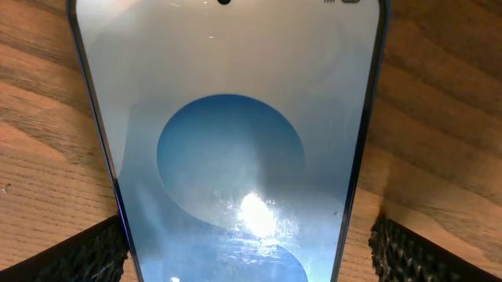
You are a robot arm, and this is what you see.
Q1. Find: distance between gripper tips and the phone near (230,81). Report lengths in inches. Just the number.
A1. 2.3

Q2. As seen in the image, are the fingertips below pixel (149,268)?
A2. no

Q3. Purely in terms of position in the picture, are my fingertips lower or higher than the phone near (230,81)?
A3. lower

